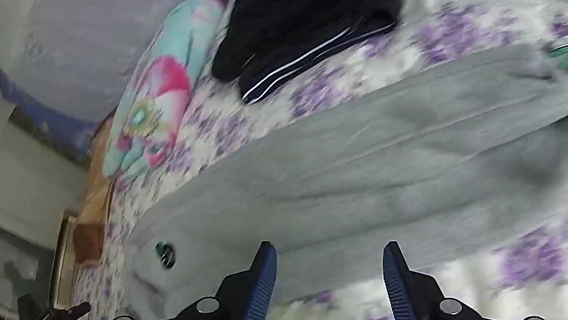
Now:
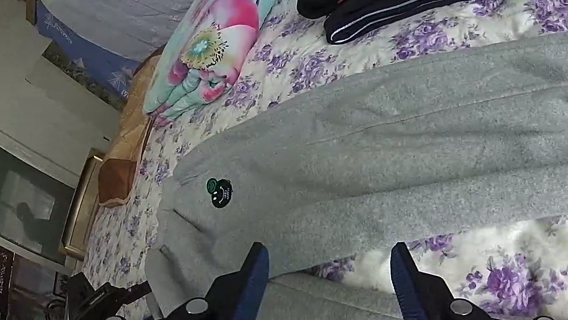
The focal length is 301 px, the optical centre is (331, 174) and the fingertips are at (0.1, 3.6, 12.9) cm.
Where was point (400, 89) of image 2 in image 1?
[285, 155]
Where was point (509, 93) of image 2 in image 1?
[376, 148]
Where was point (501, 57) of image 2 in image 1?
[375, 107]
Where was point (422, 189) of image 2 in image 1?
[308, 250]
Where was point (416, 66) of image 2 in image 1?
[301, 127]
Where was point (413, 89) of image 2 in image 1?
[294, 153]
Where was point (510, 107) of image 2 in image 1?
[376, 162]
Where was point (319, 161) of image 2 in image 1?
[232, 224]
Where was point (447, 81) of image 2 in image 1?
[322, 143]
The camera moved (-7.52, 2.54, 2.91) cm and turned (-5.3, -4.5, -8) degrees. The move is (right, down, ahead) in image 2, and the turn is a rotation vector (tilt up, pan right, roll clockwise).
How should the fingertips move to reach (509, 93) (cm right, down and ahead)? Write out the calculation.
In image 1: (376, 148)
Lens distortion: too large to triangulate
Depth: about 19.0 cm
Right of the camera: about 13.3 cm
Down from the camera: about -6.0 cm
Offset = (right, down, depth) - fingertips = (13.3, -6.0, 19.0) - (0.1, 3.6, 12.9) = (13.2, -9.6, 6.1) cm
Between the fingers? no
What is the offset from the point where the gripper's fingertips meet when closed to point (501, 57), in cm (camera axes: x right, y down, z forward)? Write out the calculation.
In image 1: (375, 107)
Lens distortion: too large to triangulate
Depth: about 20.8 cm
Right of the camera: about 14.2 cm
Down from the camera: about -9.8 cm
Offset = (right, down, depth) - fingertips = (14.2, -9.8, 20.8) - (0.1, 3.6, 12.9) = (14.1, -13.4, 7.9) cm
Between the fingers? no
